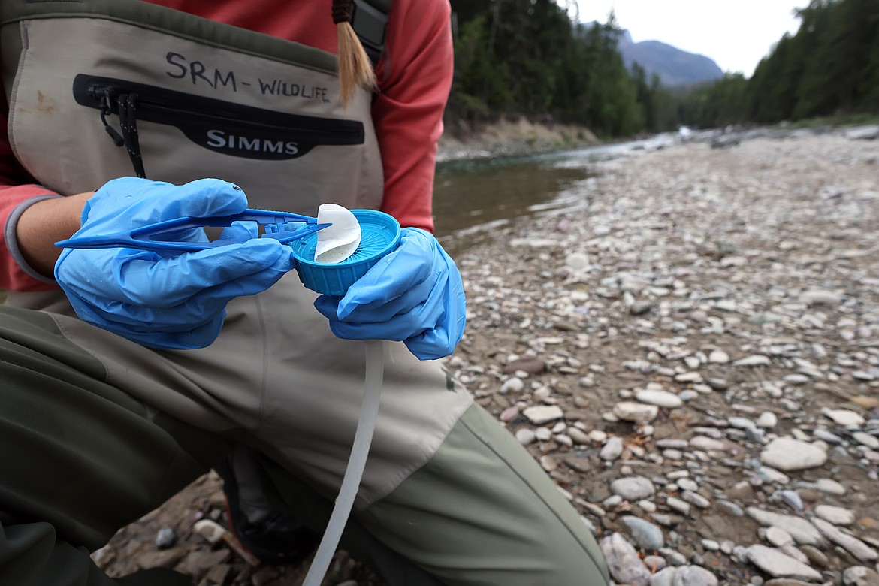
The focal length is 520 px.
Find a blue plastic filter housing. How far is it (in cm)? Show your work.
Pixel: (355, 264)
Opposite edges: (301, 280), (399, 224)
Size in the image = sqrt((399 - 301)^2 + (280 - 224)^2) = 113 px
Physical size ≈ 5.6 cm
Distance = focal length * physical size / size in the image = 520 * 5.6 / 113 = 25.8 cm
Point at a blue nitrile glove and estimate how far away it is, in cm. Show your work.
Pixel: (160, 279)
Opposite edges: (55, 274), (292, 252)
Size in the image = sqrt((292 - 55)^2 + (274 - 252)^2) = 238 px
Physical size ≈ 12.1 cm
Distance = focal length * physical size / size in the image = 520 * 12.1 / 238 = 26.4 cm
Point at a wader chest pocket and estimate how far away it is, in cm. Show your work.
Pixel: (207, 121)
Opposite edges: (76, 98), (360, 143)
Size in the image = sqrt((360 - 76)^2 + (143 - 98)^2) = 288 px
Physical size ≈ 19.5 cm
Distance = focal length * physical size / size in the image = 520 * 19.5 / 288 = 35.2 cm
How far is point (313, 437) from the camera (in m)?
0.35
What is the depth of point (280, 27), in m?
0.38
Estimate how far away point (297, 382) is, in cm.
34.4
